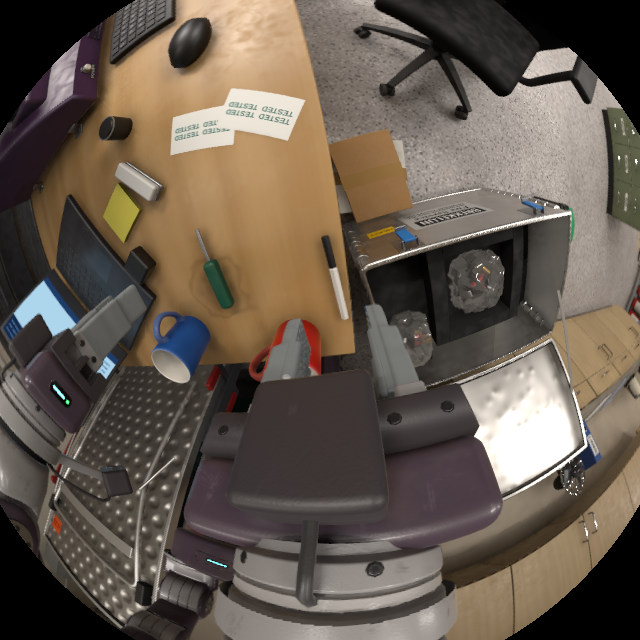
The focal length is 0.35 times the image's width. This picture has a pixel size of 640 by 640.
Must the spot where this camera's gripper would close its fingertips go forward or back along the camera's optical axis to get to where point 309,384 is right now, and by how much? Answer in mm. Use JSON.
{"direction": "back", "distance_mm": 104}

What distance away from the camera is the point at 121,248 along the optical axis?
27.4 centimetres

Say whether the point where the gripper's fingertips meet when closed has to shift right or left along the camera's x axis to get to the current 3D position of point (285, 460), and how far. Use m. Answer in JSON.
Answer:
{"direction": "left", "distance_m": 0.018}

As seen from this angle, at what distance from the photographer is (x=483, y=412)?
631 millimetres

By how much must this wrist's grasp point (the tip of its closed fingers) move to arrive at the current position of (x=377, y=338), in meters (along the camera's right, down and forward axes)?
(0.018, 0.004, -0.043)

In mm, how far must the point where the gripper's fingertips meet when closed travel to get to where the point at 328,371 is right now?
733

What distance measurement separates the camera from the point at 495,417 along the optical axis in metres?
0.60

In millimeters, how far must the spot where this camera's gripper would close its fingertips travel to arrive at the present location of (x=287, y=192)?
192

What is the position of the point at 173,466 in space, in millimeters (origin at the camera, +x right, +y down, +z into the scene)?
(-509, 509, 537)

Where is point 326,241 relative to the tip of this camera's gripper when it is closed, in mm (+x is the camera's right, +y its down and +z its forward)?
(-4, -105, 111)

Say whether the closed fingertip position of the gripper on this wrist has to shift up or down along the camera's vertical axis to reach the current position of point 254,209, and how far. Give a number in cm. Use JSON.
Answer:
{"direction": "up", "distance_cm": 14.9}

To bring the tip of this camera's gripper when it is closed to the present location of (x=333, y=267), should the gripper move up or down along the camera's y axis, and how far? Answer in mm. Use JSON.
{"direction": "up", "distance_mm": 75}

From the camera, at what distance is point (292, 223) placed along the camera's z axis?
10.49 inches

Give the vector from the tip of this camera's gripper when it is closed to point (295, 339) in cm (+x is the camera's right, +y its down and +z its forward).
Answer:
(-2.6, 0.6, -2.5)

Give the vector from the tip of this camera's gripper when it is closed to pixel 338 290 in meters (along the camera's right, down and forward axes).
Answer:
(0.014, -0.047, 0.150)

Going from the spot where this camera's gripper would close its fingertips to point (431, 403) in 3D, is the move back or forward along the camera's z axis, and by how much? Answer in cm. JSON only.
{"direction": "back", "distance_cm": 9.6}

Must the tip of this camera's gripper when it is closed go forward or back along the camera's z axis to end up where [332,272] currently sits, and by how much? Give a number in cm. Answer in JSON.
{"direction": "forward", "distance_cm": 13.6}

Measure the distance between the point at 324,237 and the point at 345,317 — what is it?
0.409 ft
